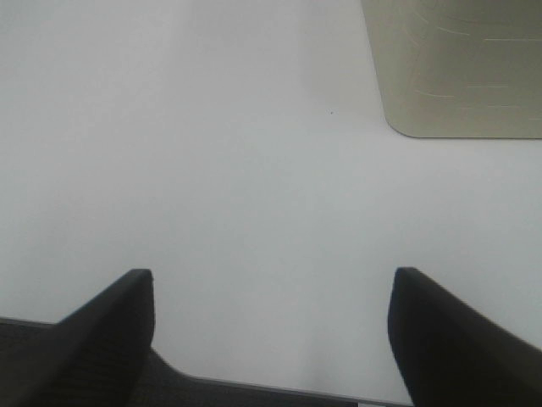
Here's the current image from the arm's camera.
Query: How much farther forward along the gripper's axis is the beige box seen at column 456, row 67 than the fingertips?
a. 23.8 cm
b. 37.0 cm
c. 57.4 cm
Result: a
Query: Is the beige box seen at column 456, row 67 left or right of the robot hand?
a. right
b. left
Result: a
